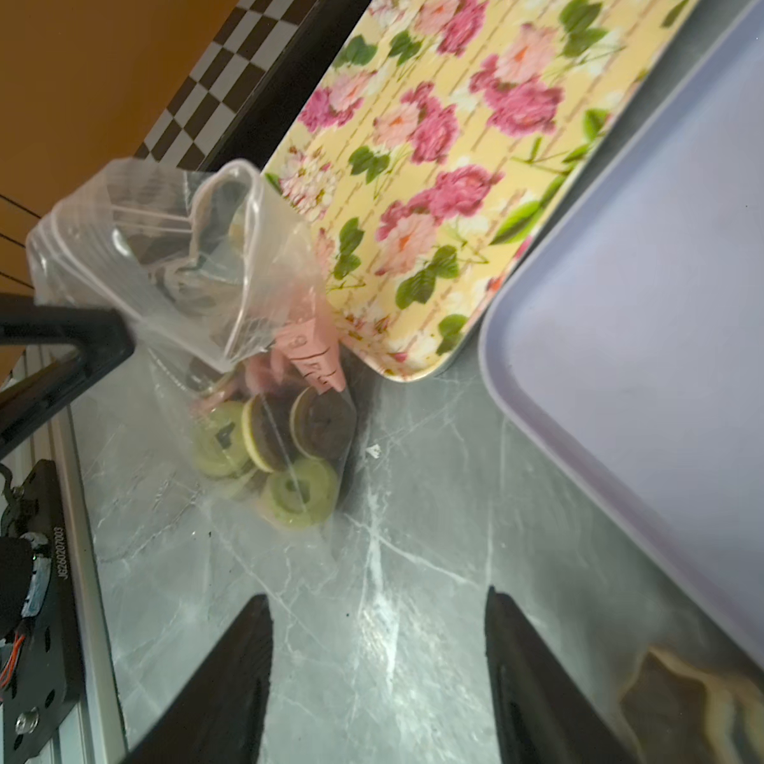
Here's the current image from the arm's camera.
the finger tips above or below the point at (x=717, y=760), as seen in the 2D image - Above
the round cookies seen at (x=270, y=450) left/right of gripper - Left
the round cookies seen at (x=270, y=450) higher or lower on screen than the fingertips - Higher
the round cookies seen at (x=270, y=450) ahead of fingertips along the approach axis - 7.9 centimetres
